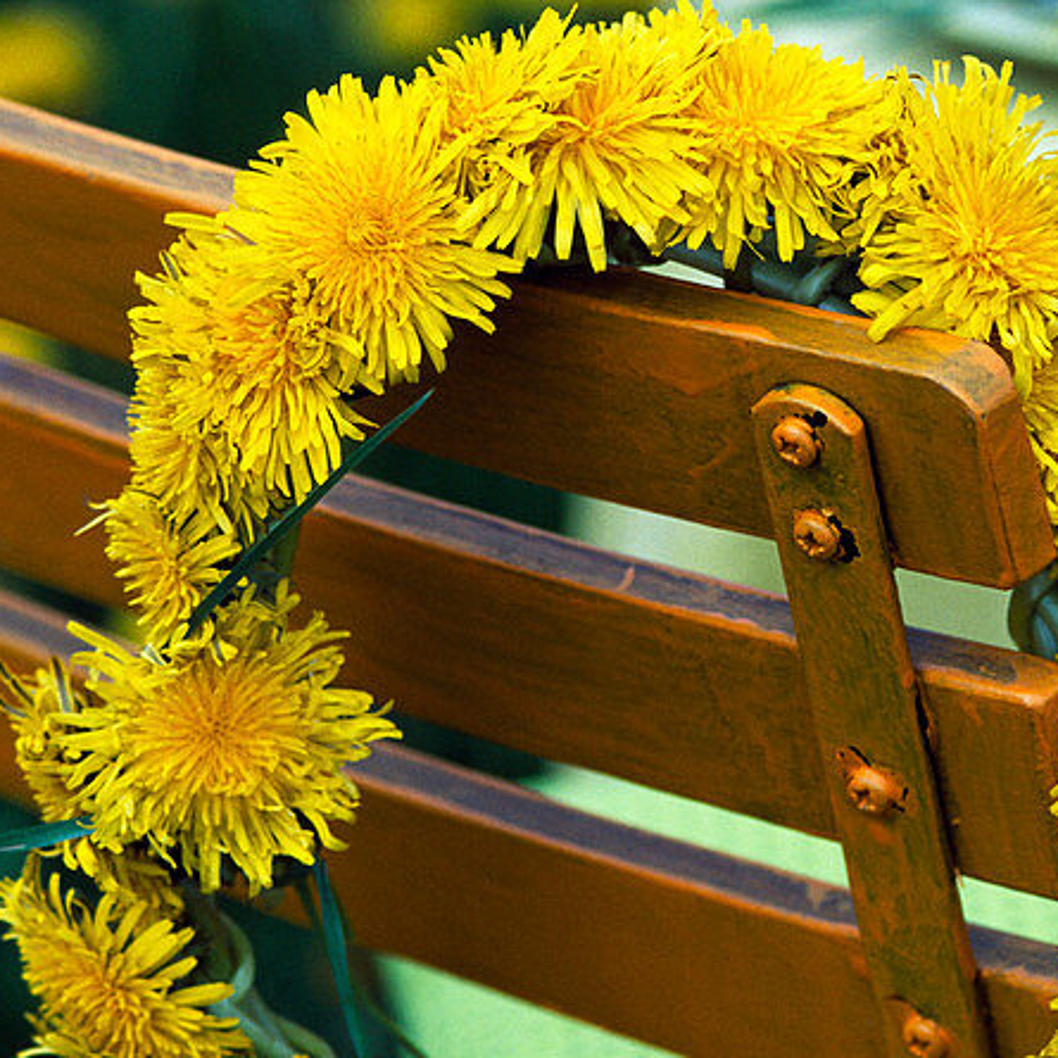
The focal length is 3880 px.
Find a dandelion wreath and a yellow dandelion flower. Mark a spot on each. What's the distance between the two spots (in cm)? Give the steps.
Dandelion wreath: at (284, 750), depth: about 54.3 cm
Yellow dandelion flower: at (224, 747), depth: about 54.1 cm
Offset across the image: about 0.8 cm
Depth offset = 54.3 - 54.1 = 0.2 cm
Straight-line distance = sqrt(offset across the image^2 + depth offset^2) = sqrt(0.8^2 + 0.2^2) = 0.8 cm
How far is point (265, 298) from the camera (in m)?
0.519
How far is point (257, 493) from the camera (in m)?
0.535
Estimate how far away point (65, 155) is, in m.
0.570
